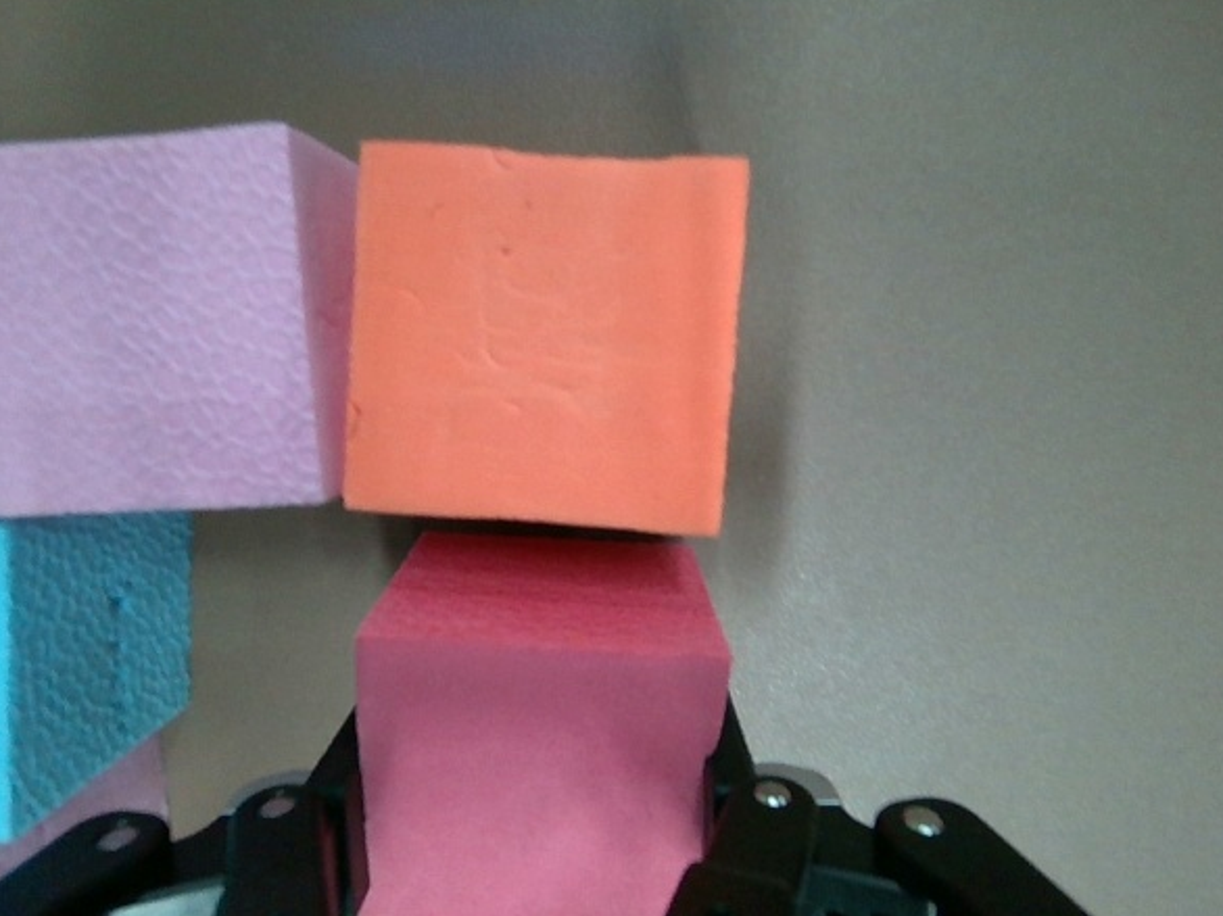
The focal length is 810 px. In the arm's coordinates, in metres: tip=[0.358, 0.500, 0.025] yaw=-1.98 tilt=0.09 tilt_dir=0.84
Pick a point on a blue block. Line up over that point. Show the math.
Blue block: pixel (44, 660)
Spot straight below the gripper: (546, 716)
Error right in the image ≈ -0.091 m
Error up in the image ≈ 0.018 m
Image right, in the arm's axes = (cos(yaw), sin(yaw)) = (cos(-1.98), sin(-1.98)) = (-0.398, -0.917)
Image up, in the arm's axes = (-sin(yaw), cos(yaw)) = (0.917, -0.398)
Move = error right · image right + error up · image up = -0.091 · (-0.398, -0.917) + 0.018 · (0.917, -0.398) = (0.053, 0.076) m
New position = tip + move = (0.358, 0.500) + (0.053, 0.076) = (0.411, 0.576) m
Distance to move = √(0.053² + 0.076²) = 0.093 m
Lined up to begin with (within 0.02 m)? 0.093 ≥ 0.02, so no
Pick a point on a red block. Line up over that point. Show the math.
Red block: pixel (545, 754)
Spot straight below the gripper: (546, 716)
Error right in the image ≈ 0.006 m
Error up in the image ≈ 0.014 m (as if seen from straight overhead; perspective puts the point's pixel below the landing spot)
Image right, in the arm's axes = (cos(yaw), sin(yaw)) = (cos(-1.98), sin(-1.98)) = (-0.398, -0.917)
Image up, in the arm's axes = (-sin(yaw), cos(yaw)) = (0.917, -0.398)
Move = error right · image right + error up · image up = 0.006 · (-0.398, -0.917) + 0.014 · (0.917, -0.398) = (0.010, -0.011) m
New position = tip + move = (0.358, 0.500) + (0.010, -0.011) = (0.368, 0.489) m
Distance to move = √(0.010² + (-0.011)²) = 0.015 m
Lined up to begin with (within 0.02 m)? 0.015 < 0.02, so yes
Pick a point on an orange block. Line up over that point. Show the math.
Orange block: pixel (545, 349)
Spot straight below the gripper: (546, 716)
Error right in the image ≈ 0.006 m
Error up in the image ≈ 0.074 m
Image right, in the arm's axes = (cos(yaw), sin(yaw)) = (cos(-1.98), sin(-1.98)) = (-0.398, -0.917)
Image up, in the arm's axes = (-sin(yaw), cos(yaw)) = (0.917, -0.398)
Move = error right · image right + error up · image up = 0.006 · (-0.398, -0.917) + 0.074 · (0.917, -0.398) = (0.065, -0.035) m
New position = tip + move = (0.358, 0.500) + (0.065, -0.035) = (0.423, 0.465) m
Distance to move = √(0.065² + (-0.035)²) = 0.074 m
Lined up to begin with (within 0.02 m)? 0.074 ≥ 0.02, so no
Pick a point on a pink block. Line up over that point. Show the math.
Pink block: pixel (136, 326)
Spot straight below the gripper: (546, 716)
Error right in the image ≈ -0.058 m
Error up in the image ≈ 0.079 m
Image right, in the arm's axes = (cos(yaw), sin(yaw)) = (cos(-1.98), sin(-1.98)) = (-0.398, -0.917)
Image up, in the arm's axes = (-sin(yaw), cos(yaw)) = (0.917, -0.398)
Move = error right · image right + error up · image up = -0.058 · (-0.398, -0.917) + 0.079 · (0.917, -0.398) = (0.096, 0.022) m
New position = tip + move = (0.358, 0.500) + (0.096, 0.022) = (0.454, 0.522) m
Distance to move = √(0.096² + 0.022²) = 0.098 m
Lined up to begin with (within 0.02 m)? 0.098 ≥ 0.02, so no
